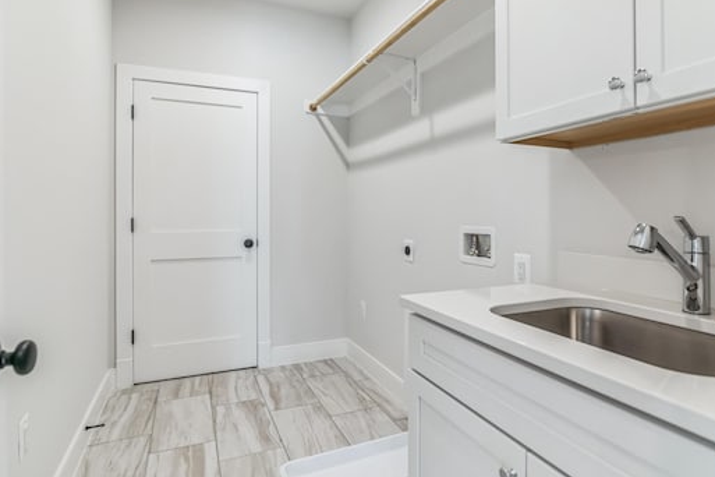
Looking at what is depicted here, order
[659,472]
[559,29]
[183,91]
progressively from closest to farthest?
[659,472], [559,29], [183,91]

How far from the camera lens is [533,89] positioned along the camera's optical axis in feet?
3.63

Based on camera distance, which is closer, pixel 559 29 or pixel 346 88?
pixel 559 29

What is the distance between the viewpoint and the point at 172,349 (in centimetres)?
288

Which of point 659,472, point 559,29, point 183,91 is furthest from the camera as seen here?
point 183,91

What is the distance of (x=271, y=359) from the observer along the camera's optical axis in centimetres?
309

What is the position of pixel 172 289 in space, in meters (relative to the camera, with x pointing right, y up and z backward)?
(-1.23, -0.33, -2.88)

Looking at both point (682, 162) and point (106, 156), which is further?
point (106, 156)

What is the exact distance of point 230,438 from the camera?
2130 millimetres

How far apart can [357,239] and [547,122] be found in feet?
6.89

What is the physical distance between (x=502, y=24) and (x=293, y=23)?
7.41 ft

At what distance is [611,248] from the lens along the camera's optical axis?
1228mm

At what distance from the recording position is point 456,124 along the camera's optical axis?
1.93 m

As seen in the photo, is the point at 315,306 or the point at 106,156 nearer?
the point at 106,156

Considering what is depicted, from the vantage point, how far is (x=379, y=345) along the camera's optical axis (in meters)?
2.72

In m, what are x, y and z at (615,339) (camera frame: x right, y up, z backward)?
(0.70, -0.27, -1.11)

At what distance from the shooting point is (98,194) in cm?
241

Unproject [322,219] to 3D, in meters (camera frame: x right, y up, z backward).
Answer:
(-0.26, 0.15, -3.20)

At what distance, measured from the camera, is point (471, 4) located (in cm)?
158

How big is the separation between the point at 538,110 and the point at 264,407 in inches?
84.4

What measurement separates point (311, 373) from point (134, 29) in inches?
100

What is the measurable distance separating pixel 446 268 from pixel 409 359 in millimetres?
854

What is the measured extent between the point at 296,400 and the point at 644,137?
2.21 meters
